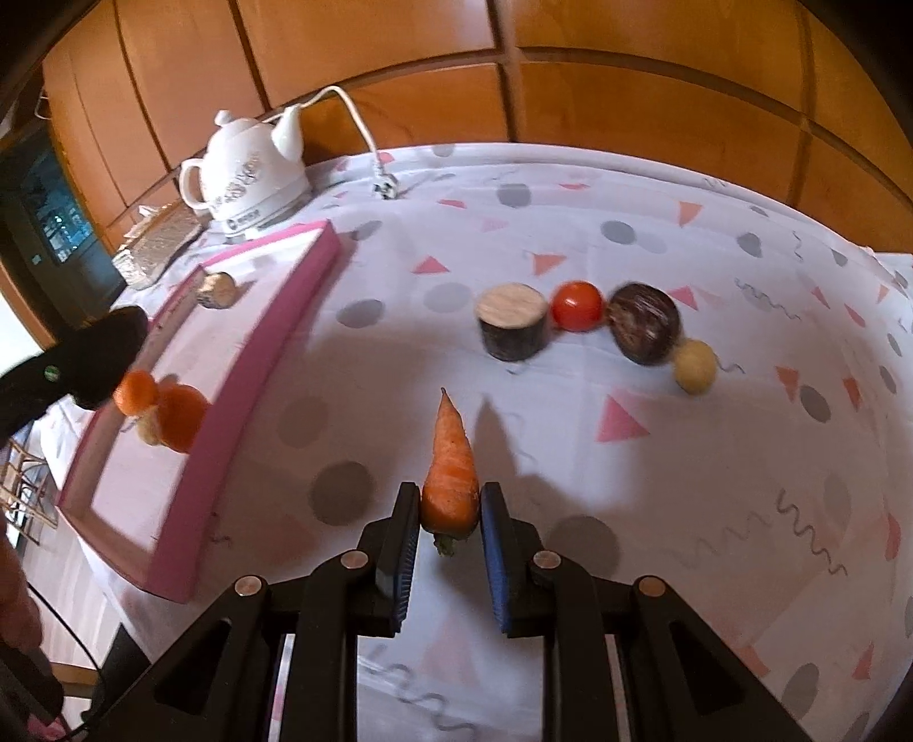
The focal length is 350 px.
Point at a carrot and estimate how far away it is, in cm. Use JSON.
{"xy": [452, 468], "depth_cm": 11.9}
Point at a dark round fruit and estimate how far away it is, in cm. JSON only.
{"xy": [643, 331], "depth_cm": 15.1}
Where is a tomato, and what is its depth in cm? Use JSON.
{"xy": [578, 306], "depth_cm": 17.3}
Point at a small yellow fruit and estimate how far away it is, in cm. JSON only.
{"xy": [695, 366], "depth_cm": 14.2}
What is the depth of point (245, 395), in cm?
17.4
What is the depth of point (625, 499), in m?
0.127
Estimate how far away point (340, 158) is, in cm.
41.3
